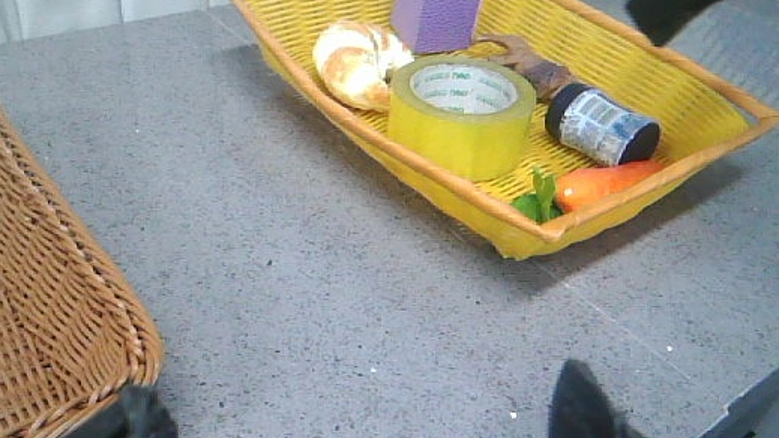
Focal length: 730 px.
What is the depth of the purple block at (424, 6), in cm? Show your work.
Physical span: about 8.1 cm
Edges: (394, 6), (479, 6)
Span in the image = 479 - 394 = 85 px
Distance = focal length * physical span / span in the image = 730 * 8.1 / 85 = 69.6 cm
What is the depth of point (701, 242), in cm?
53.4
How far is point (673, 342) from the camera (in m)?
0.452
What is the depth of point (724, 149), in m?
0.510
